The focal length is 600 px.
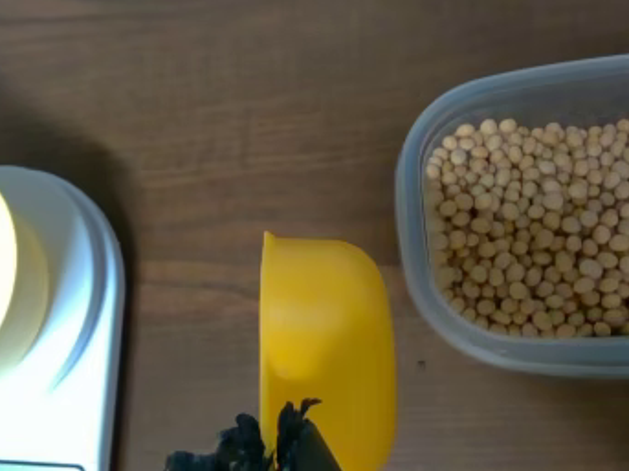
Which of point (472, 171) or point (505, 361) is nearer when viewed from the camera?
point (505, 361)

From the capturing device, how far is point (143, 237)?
1.095 feet

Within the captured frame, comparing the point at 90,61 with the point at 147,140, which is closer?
the point at 147,140

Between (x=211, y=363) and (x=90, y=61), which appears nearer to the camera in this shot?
(x=211, y=363)

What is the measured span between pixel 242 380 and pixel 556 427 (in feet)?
0.481

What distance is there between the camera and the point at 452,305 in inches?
9.33

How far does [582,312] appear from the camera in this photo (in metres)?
0.237

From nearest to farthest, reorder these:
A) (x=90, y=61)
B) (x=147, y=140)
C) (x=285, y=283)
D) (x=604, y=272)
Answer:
1. (x=285, y=283)
2. (x=604, y=272)
3. (x=147, y=140)
4. (x=90, y=61)

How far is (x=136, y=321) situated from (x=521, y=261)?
0.197 meters

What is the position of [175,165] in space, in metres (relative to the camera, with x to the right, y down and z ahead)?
(-0.083, -0.041, 0.347)

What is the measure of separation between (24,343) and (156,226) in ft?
0.331

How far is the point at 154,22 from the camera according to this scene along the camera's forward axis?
1.267ft

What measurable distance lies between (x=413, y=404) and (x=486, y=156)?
11.8 centimetres

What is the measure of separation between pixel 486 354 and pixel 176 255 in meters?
0.178

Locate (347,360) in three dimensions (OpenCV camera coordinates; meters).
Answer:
(0.006, 0.023, 0.110)

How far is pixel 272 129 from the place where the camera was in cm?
34.5

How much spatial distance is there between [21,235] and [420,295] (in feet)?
0.569

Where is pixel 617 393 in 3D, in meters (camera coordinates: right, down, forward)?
(0.133, 0.070, 0.274)

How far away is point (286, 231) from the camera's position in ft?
1.058

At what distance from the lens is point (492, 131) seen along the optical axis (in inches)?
10.33

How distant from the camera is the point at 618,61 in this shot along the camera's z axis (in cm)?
24.6

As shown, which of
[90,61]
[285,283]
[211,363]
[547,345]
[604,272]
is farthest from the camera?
[90,61]

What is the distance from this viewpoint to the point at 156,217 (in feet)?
1.107
